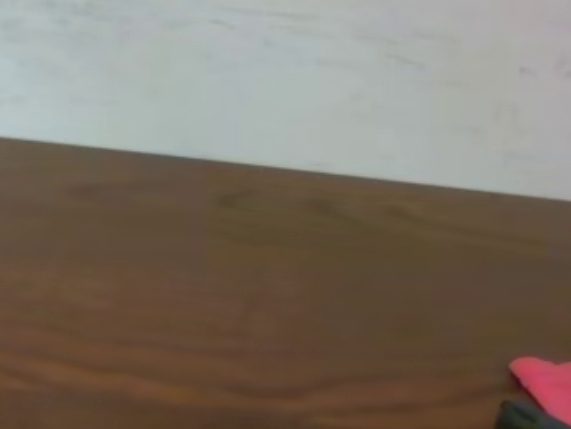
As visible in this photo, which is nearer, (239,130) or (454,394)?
(454,394)

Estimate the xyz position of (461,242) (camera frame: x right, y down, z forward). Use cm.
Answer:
(15.4, 2.6, 54.0)

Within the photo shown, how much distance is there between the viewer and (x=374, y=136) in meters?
0.61

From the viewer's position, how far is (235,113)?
59.1cm

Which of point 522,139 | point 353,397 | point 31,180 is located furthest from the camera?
point 522,139

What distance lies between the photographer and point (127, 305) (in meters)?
0.38

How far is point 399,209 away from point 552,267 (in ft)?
0.46

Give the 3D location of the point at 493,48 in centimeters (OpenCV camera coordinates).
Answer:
(19.1, -15.4, 57.9)

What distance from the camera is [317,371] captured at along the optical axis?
0.36m

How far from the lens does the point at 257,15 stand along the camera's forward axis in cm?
54.9

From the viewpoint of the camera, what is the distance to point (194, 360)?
34.4 cm

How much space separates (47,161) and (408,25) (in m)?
0.37

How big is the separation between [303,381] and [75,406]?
0.13 meters

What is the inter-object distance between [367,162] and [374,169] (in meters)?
0.01

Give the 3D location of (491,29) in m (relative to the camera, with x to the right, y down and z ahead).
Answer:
(0.186, -0.170, 0.570)

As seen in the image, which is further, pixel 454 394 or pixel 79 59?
pixel 79 59

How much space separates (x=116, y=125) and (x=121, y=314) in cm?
28.0

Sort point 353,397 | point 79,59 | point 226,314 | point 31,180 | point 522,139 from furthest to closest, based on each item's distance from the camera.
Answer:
1. point 522,139
2. point 79,59
3. point 31,180
4. point 226,314
5. point 353,397

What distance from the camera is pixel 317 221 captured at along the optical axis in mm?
529

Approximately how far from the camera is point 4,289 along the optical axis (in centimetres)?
36.6

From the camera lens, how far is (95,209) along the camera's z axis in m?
0.48

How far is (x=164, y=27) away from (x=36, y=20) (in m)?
0.12

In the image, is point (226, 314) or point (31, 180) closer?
point (226, 314)
